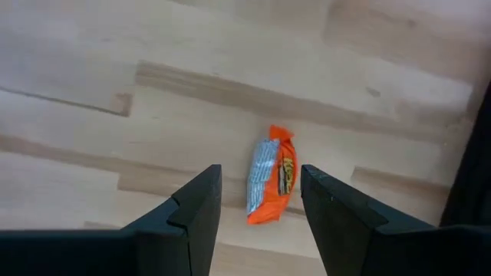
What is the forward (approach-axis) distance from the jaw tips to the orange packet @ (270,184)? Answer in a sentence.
The gripper's remaining advance to be level with the orange packet @ (270,184) is 2.6 in.

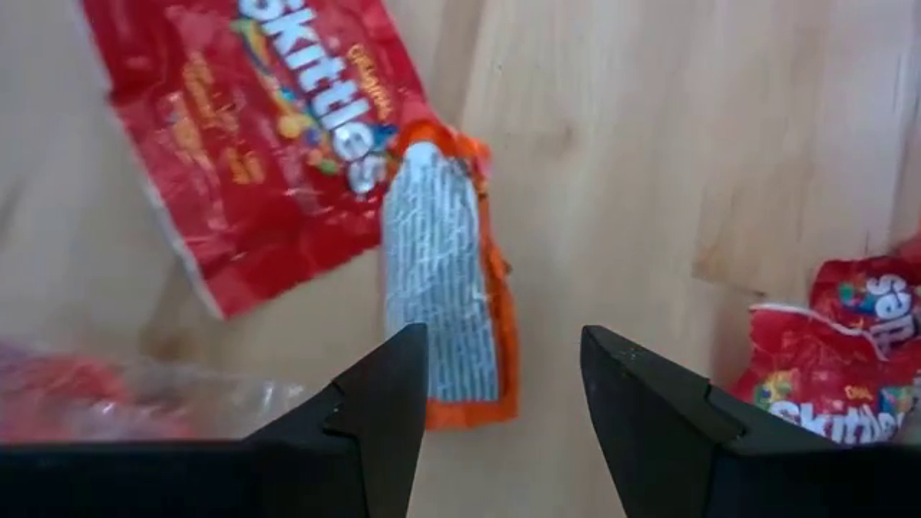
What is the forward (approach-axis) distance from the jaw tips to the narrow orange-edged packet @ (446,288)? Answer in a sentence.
The gripper's remaining advance to be level with the narrow orange-edged packet @ (446,288) is 0.3 in.

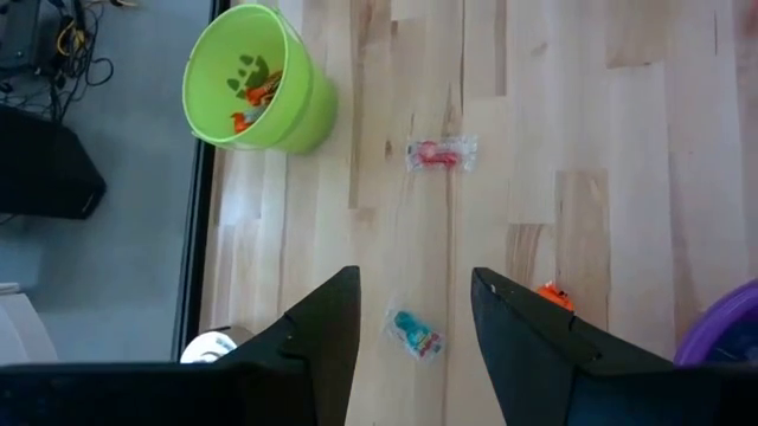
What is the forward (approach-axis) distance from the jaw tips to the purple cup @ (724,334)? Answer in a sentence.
The gripper's remaining advance to be level with the purple cup @ (724,334) is 2.4 in.

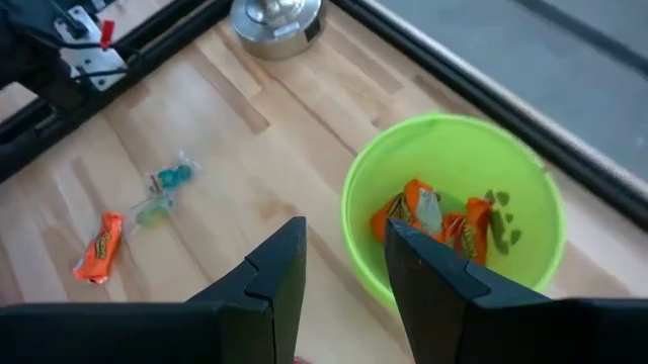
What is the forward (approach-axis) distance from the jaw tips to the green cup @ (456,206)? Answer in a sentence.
The gripper's remaining advance to be level with the green cup @ (456,206) is 7.5 in.

